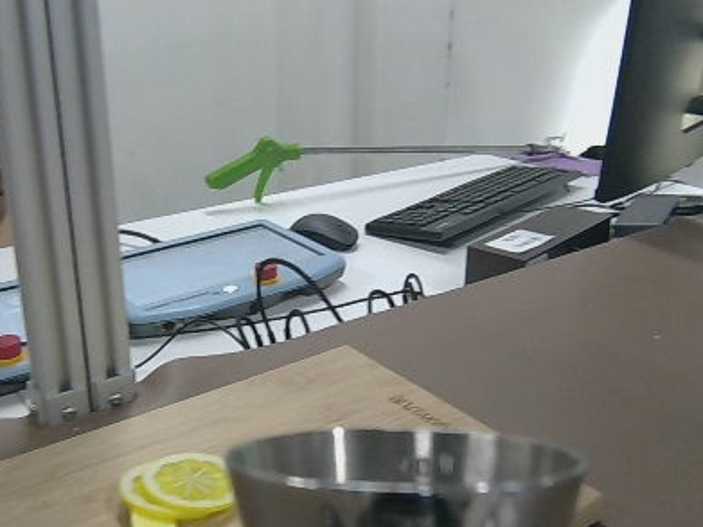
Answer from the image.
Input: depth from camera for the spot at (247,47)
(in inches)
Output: 108.8 in
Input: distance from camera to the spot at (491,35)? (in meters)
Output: 2.453 m
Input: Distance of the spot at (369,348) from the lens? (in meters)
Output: 0.676 m
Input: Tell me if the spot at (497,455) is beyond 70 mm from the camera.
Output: yes
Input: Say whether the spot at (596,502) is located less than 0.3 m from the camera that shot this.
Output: no
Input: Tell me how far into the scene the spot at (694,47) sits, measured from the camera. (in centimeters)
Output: 102.2 cm
